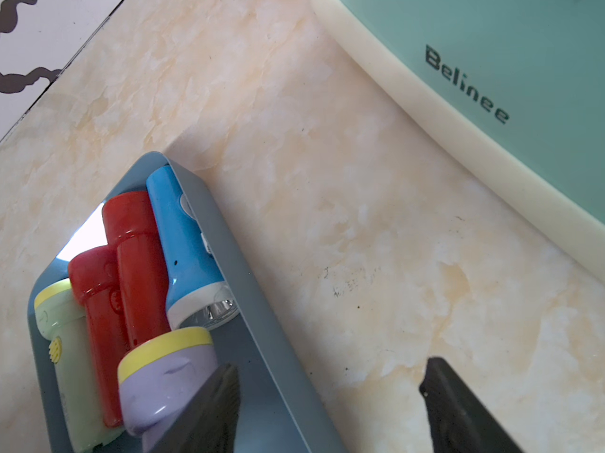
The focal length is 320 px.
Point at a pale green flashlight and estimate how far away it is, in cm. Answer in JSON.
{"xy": [70, 382], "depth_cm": 24.1}
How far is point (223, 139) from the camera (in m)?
0.279
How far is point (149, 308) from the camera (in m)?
0.226
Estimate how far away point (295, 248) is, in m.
0.228
